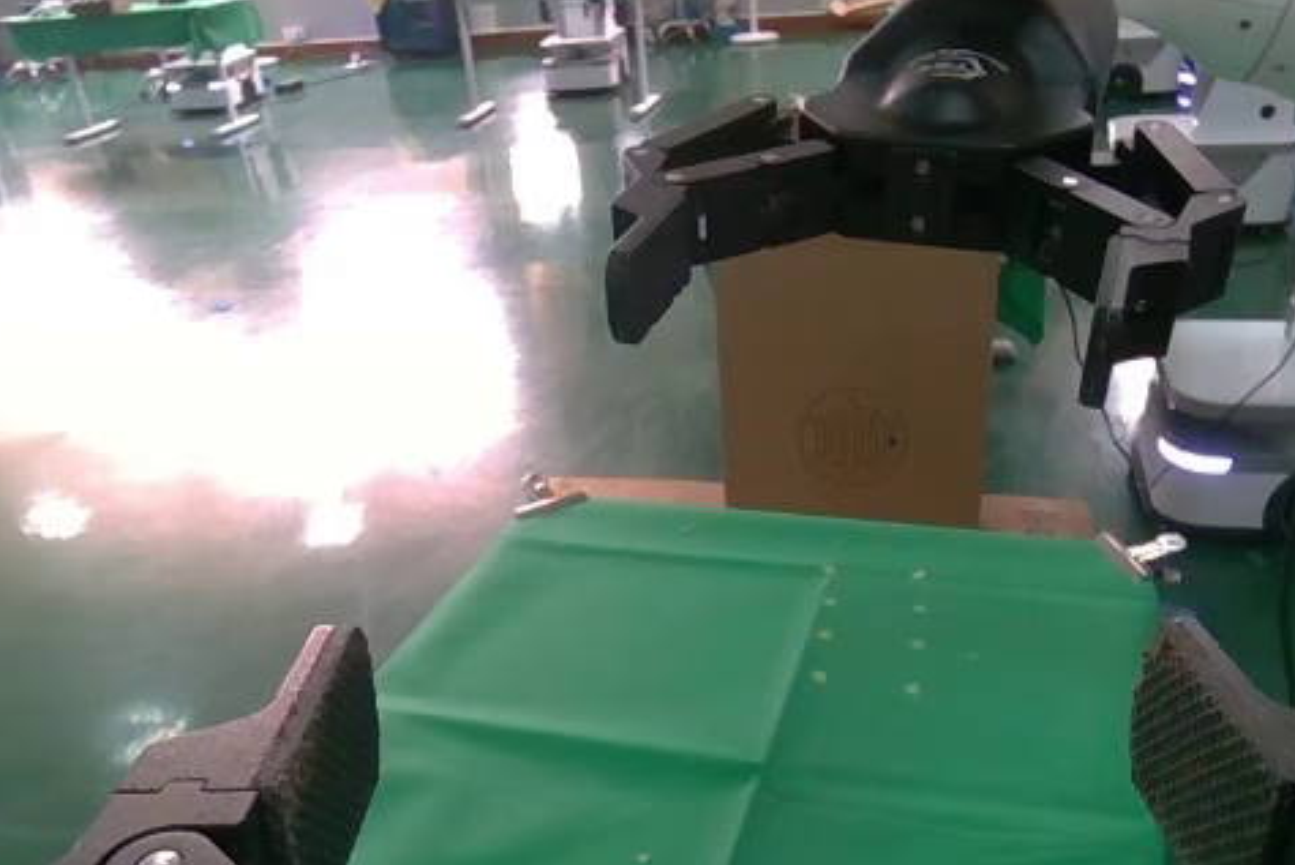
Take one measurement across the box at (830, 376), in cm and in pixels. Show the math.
Physical size: about 35.4 cm
Edges: (721, 368), (988, 388)
Size in pixels = sqrt((988 - 721)^2 + (388 - 368)^2) = 268 px
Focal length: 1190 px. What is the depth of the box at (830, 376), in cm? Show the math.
Depth = focal length * physical size / size in pixels = 1190 * 35.4 / 268 = 157.2 cm
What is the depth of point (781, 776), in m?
0.81
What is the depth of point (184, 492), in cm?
235.3
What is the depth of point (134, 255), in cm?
351.8
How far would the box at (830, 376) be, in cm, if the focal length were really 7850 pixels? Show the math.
Depth = focal length * physical size / size in pixels = 7850 * 35.4 / 268 = 1036.9 cm
